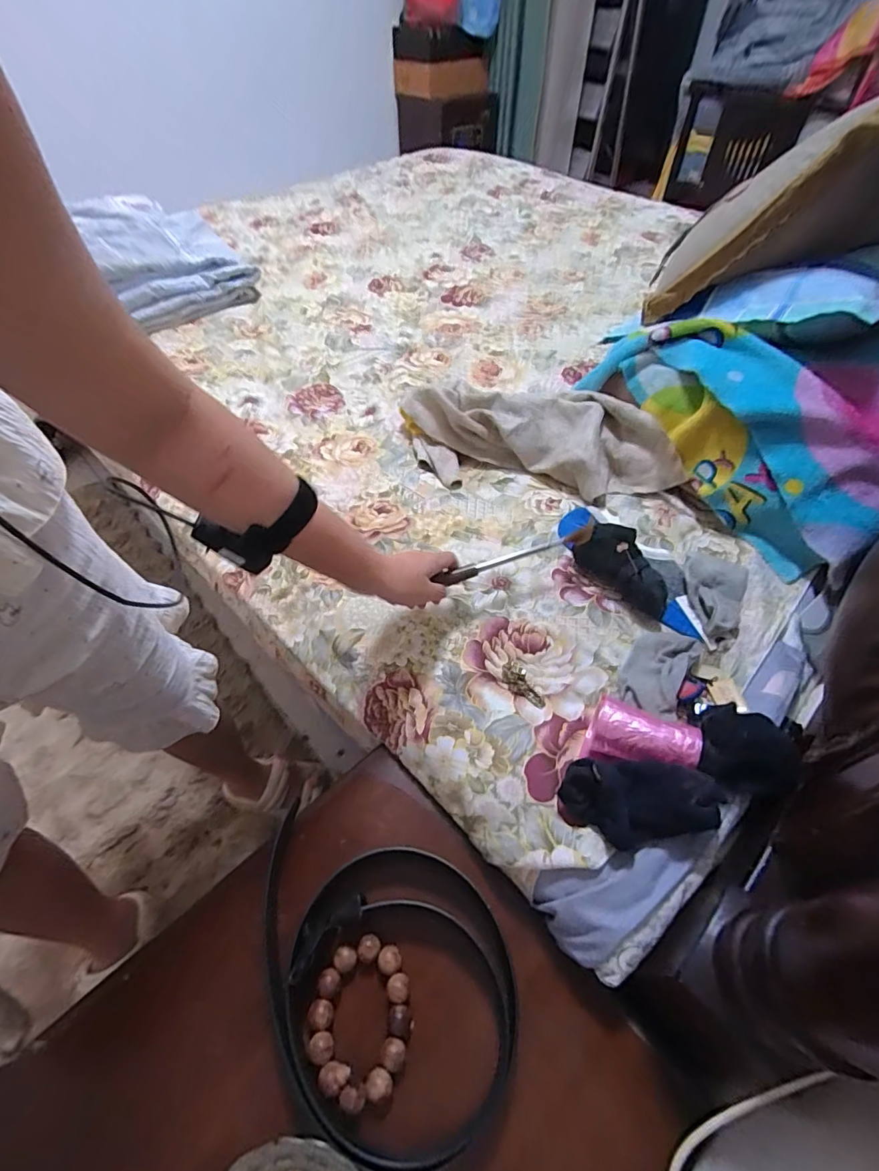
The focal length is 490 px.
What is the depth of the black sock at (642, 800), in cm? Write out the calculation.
Edge pixels: (557, 802), (720, 812)
True size ~ 13.9 cm
Size in the image = sqrt((720 - 557)**2 + (812 - 802)**2) = 163 px
Distance = focal length * true size / size in the image = 490 * 13.9 / 163 = 41.8 cm
